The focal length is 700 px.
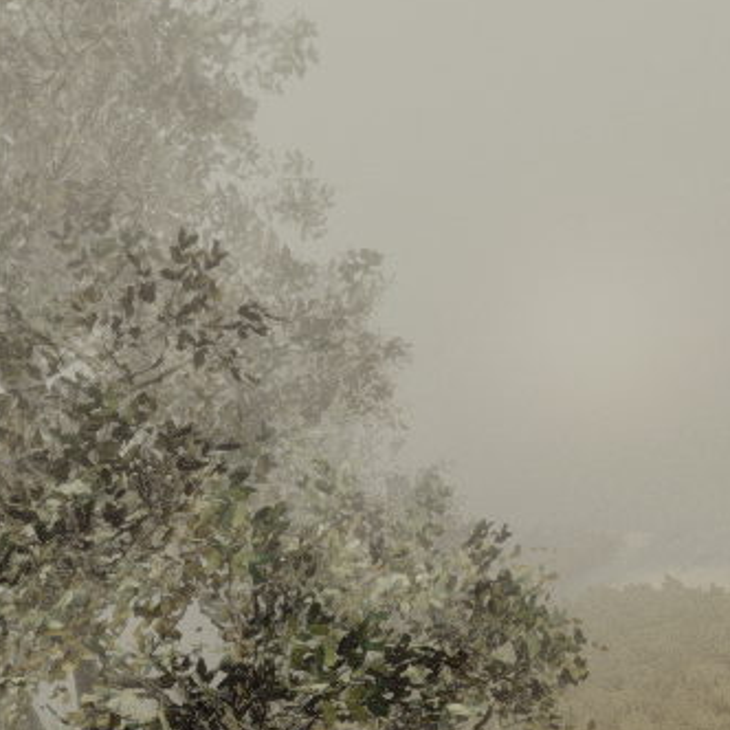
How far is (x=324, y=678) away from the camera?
4.68 meters

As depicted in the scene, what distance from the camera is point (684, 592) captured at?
23.0 metres

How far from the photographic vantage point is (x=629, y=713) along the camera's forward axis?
50.0 ft

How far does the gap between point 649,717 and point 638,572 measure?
776 inches

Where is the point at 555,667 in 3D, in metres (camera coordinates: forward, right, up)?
(9.30, 2.35, -3.75)

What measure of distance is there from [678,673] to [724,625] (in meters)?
2.13

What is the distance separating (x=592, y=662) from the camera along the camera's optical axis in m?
18.6

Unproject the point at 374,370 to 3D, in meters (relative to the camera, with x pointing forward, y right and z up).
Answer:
(13.39, 0.13, -0.04)

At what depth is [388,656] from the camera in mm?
5689

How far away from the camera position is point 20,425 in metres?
5.29

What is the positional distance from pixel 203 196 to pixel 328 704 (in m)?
8.75
